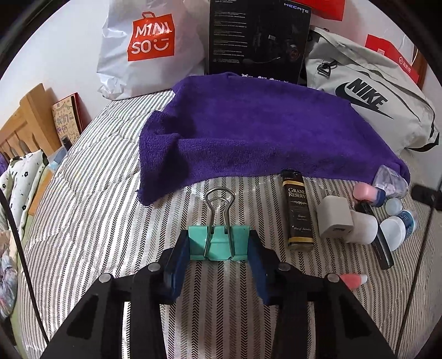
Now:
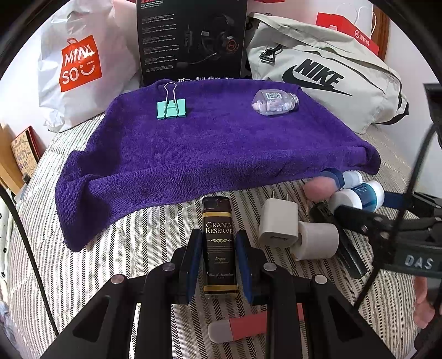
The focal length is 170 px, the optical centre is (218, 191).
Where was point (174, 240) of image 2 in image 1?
[252, 209]
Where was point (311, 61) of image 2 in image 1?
[361, 81]
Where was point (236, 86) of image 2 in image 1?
[297, 91]
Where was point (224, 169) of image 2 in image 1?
[302, 155]
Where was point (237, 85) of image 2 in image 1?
[298, 90]
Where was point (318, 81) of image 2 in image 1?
[366, 100]
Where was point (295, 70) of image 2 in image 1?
[347, 87]
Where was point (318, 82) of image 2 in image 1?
[366, 101]
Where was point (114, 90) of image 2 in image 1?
[183, 71]
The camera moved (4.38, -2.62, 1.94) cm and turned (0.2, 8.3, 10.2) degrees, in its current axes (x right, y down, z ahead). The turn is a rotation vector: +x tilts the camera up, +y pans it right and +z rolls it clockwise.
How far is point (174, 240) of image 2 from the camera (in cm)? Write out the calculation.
Same point in image 1: (252, 209)
Lens distortion: small
Without the rotation = (252, 209) rotated by (-0.2, -8.3, -10.2) degrees = (230, 205)
Parallax in x = 230 - 174 = 56 px
Pixels from centre = 230 - 218 = 12 px
Depth = (focal length × move right - pixels from centre × move ahead) / parallax = (170 × 4.38 - 12 × 1.94) / 56 = (744.6 - 23.28) / 56 = 721.32 / 56 = 12.9 cm
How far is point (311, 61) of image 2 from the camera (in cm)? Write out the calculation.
Same point in image 1: (361, 81)
Lens distortion: too large to triangulate
Estimated depth ≈ 21.6 cm
